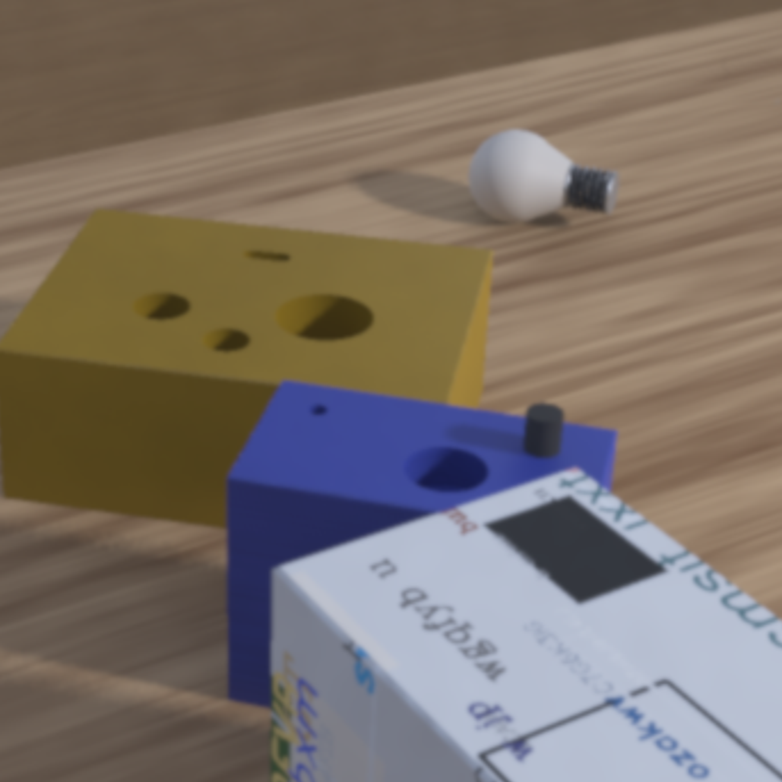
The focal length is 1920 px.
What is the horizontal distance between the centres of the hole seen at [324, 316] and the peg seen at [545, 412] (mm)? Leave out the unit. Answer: 90
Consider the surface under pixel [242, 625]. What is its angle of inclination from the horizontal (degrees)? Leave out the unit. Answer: 90
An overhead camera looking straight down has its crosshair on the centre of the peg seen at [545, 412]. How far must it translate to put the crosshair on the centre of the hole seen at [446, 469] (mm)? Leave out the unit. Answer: 21
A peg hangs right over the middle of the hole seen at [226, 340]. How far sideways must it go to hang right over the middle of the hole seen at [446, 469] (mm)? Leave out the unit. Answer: 88
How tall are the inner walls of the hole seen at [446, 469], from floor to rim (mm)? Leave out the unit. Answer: 9
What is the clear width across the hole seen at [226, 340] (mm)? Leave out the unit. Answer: 11
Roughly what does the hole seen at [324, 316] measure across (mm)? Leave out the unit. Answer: 24
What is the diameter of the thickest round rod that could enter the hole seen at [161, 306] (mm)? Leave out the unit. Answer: 14
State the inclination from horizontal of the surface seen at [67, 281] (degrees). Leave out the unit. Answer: 0
